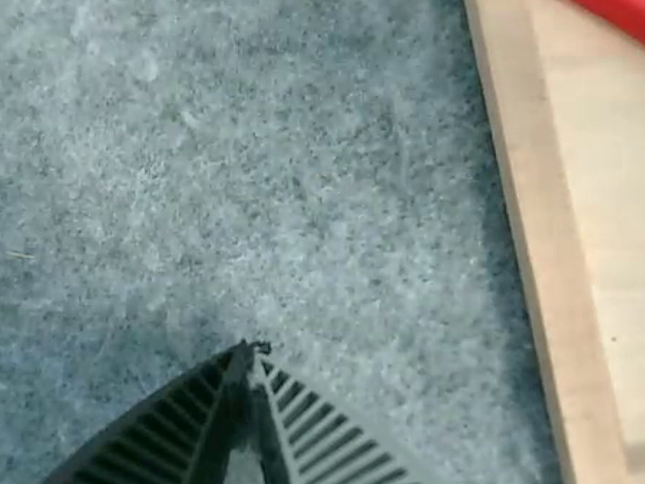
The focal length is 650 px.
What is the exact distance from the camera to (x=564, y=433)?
121 mm

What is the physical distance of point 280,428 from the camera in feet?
0.320

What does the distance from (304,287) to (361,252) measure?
1.4 cm

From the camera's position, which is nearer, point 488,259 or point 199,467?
point 199,467

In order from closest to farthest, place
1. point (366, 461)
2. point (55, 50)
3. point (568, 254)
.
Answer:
1. point (366, 461)
2. point (568, 254)
3. point (55, 50)

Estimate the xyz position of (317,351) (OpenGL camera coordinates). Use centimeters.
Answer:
(-0.1, -2.3, -13.3)

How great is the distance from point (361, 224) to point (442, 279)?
0.065 ft

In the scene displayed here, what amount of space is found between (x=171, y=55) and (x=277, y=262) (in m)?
0.052

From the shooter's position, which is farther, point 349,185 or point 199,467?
point 349,185

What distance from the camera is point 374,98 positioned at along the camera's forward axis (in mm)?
140

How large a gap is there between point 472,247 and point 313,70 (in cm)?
5.0

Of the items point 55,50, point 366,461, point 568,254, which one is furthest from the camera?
point 55,50

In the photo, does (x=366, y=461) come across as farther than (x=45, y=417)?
No

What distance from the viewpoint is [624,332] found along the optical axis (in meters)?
0.128

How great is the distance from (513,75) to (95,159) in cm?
8.9

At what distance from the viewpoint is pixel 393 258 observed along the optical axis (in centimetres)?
13.5

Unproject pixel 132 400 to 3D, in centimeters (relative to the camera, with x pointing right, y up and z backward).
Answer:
(-4.0, -3.3, -13.4)

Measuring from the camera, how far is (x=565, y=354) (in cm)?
12.2

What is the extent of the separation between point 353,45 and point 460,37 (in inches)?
0.88

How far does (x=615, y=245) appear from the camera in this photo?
0.428ft

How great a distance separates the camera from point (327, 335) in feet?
0.438

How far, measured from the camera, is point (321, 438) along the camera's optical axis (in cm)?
9.4

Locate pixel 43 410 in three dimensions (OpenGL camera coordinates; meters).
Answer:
(-0.060, -0.036, -0.134)
